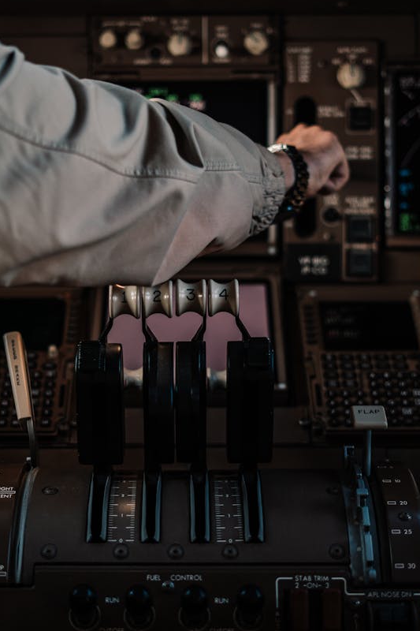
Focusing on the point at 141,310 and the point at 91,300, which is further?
the point at 91,300

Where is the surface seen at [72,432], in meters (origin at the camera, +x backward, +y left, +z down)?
(-2.27, 0.33, 0.28)

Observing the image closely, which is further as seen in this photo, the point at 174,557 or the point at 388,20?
the point at 388,20

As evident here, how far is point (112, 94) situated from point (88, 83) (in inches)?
1.9

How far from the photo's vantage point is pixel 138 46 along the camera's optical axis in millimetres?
2574

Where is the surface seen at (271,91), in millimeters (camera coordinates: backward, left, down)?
(-2616, -167, -608)

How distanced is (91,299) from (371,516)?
1062mm

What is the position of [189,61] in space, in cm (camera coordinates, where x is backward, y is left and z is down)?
(-260, 6, -69)

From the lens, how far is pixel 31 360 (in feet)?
7.82

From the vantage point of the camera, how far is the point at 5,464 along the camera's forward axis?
76.2 inches

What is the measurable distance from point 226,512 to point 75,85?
2.91 ft

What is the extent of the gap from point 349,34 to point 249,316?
2.71 ft

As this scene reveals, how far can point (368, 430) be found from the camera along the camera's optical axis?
6.09 ft

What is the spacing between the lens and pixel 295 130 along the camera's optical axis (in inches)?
91.6

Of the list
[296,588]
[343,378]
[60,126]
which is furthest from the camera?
[343,378]

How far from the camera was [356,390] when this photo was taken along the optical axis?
233 cm

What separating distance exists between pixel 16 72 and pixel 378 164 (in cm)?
160

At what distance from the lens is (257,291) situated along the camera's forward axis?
8.46 feet

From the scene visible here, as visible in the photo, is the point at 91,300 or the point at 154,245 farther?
the point at 91,300

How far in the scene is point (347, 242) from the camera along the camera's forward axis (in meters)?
2.64

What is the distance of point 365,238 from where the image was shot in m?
2.64

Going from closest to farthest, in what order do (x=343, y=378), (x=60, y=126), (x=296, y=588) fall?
(x=60, y=126)
(x=296, y=588)
(x=343, y=378)

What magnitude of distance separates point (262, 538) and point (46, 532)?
0.40m
